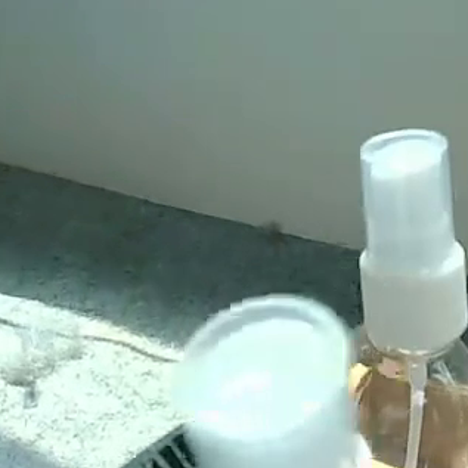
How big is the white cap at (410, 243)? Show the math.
Physical size ~ 4.6 cm
Edges: (402, 130), (419, 352)
Size in the image = sqrt((419 - 402)**2 + (352 - 130)**2) = 223 px
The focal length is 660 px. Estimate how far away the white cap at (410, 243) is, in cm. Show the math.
Distance = focal length * physical size / size in the image = 660 * 4.6 / 223 = 13.6 cm
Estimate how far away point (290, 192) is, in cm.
39.4
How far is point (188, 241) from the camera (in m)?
0.393
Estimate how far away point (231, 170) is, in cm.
40.5
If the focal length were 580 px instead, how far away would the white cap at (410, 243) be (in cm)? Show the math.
Distance = focal length * physical size / size in the image = 580 * 4.6 / 223 = 12.0 cm
